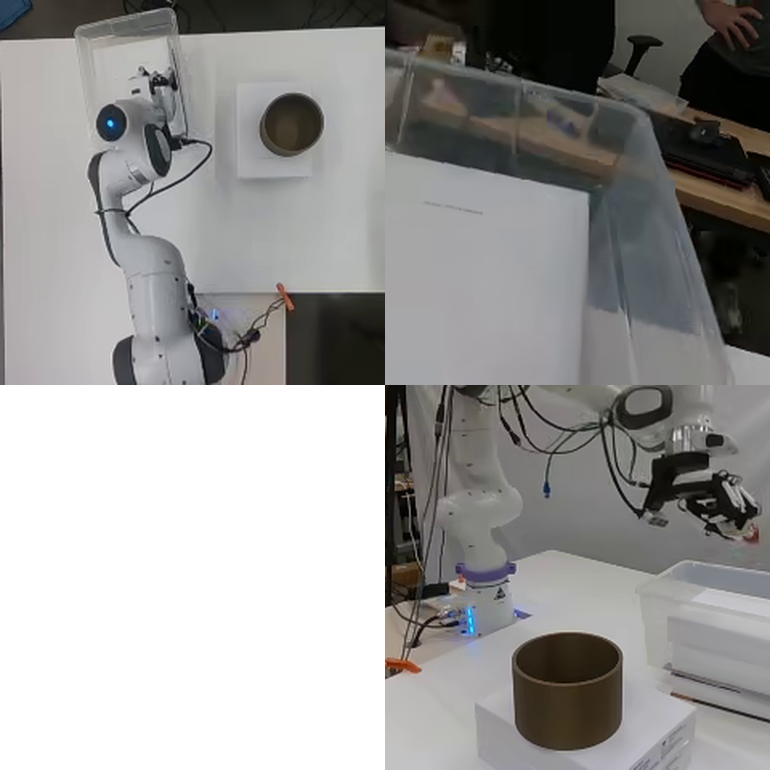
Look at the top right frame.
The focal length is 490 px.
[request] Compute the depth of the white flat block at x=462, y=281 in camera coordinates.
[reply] about 25.5 centimeters
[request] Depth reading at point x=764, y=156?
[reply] about 120.8 centimeters
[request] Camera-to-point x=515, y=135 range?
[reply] about 37.8 centimeters
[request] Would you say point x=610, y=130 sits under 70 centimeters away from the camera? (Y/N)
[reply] Y
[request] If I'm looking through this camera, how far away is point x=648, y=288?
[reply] about 26.4 centimeters
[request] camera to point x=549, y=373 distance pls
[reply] about 22.0 centimeters
